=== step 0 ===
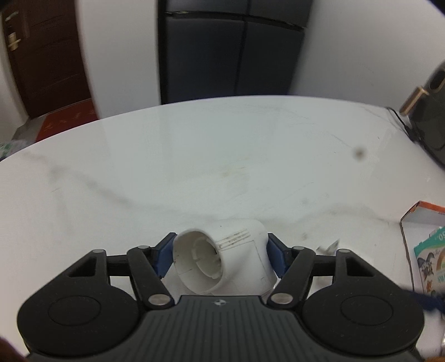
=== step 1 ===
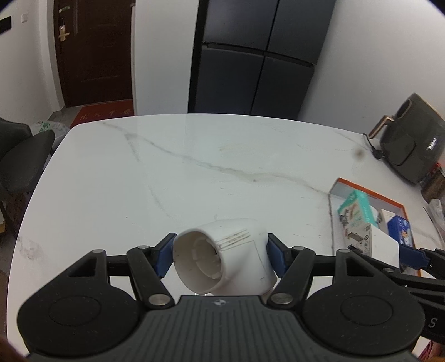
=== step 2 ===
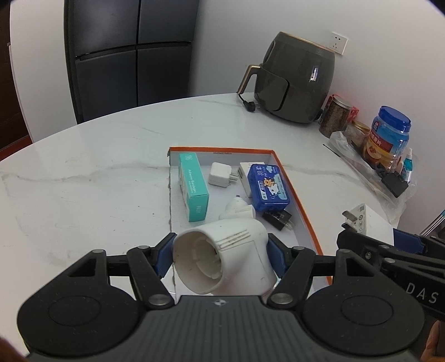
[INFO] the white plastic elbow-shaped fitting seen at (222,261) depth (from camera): 9.8 centimeters.
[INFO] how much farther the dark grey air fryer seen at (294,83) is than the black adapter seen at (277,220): 19.9 centimeters.
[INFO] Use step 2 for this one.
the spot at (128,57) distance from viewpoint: 100.3 centimeters.
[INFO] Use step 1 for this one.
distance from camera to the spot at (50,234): 26.4 centimeters.
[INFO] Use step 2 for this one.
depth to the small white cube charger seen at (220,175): 39.8 centimeters.
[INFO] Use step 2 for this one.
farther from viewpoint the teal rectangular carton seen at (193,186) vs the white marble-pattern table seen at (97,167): The white marble-pattern table.
